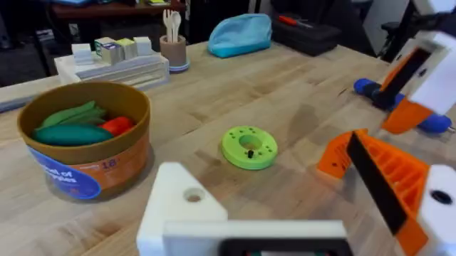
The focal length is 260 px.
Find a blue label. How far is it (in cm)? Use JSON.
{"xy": [78, 185], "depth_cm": 28.8}
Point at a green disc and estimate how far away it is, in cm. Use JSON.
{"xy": [247, 141], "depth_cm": 43.1}
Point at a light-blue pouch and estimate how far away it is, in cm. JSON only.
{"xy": [241, 34], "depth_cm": 72.5}
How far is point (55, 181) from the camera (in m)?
0.294
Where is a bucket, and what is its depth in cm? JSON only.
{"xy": [92, 171], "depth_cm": 27.7}
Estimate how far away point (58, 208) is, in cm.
30.6
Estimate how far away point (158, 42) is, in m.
2.813
